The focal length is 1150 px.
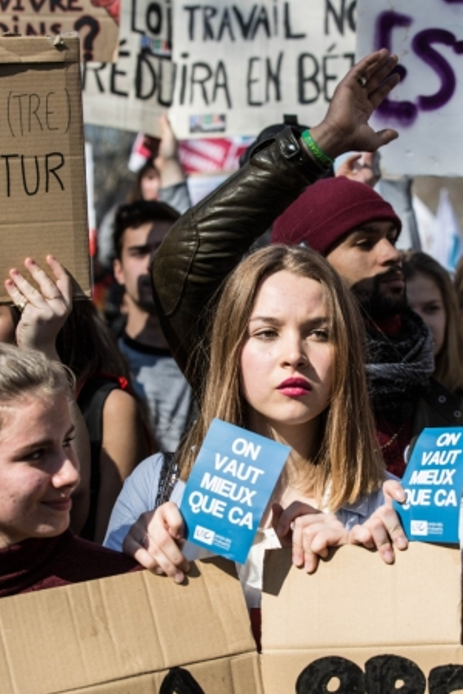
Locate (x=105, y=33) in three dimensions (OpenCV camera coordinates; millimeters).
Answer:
(-519, -1291, 4807)

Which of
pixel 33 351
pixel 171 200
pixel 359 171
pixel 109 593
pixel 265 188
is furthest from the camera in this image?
pixel 171 200

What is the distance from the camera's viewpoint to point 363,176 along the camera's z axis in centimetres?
475

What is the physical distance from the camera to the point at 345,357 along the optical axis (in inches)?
103

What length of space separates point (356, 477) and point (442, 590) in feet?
1.89

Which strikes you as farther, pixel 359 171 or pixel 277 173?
pixel 359 171

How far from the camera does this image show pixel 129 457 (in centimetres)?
316

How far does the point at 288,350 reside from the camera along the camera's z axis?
102 inches

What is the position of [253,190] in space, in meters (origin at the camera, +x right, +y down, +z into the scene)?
(0.06, -0.40, 2.97)

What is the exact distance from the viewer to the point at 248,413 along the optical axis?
2.73 m

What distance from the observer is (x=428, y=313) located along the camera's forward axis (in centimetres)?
449

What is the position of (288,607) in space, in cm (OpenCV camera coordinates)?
(10, 46, 202)

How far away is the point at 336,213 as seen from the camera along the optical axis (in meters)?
3.46

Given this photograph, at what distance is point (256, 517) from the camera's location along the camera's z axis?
1954 millimetres

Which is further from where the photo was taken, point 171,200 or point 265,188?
point 171,200

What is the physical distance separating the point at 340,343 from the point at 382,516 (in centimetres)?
67

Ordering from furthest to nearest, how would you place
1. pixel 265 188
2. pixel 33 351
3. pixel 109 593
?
pixel 265 188 > pixel 33 351 > pixel 109 593

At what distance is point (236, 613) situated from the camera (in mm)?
2040

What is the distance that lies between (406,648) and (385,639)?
4 centimetres

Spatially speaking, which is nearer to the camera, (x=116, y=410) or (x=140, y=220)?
(x=116, y=410)

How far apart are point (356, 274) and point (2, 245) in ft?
3.83

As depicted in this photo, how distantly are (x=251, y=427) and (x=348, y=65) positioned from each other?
3202 mm

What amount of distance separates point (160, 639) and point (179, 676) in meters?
0.07
